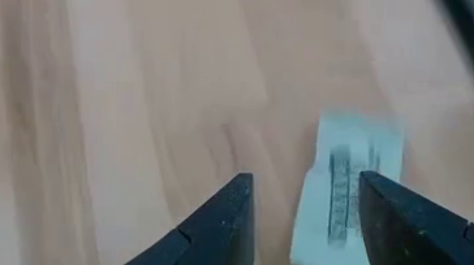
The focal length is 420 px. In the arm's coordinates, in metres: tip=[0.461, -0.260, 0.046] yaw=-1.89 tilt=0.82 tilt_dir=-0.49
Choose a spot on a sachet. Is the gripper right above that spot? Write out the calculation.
Sachet: pixel (345, 192)
Where the gripper would land: (271, 221)
Gap right in the picture ≈ 0.027 m
Gap up in the picture ≈ 0.011 m
Picture right, in the arm's axes = (cos(yaw), sin(yaw)) = (cos(-1.89), sin(-1.89)) = (-0.314, -0.949)
Picture up, in the arm's axes = (-sin(yaw), cos(yaw)) = (0.949, -0.314)
Move = gap right * picture right + gap up * picture up = 0.027 * (-0.314, -0.949) + 0.011 * (0.949, -0.314) = (0.002, -0.029) m
Goal = tip + move = (0.461, -0.260) + (0.002, -0.029) = (0.463, -0.289) m
Distance to move = sqrt(0.002^2 + (-0.029)^2) = 0.029 m
Lined up (within 0.02 m)? 0.029 >= 0.02, so no
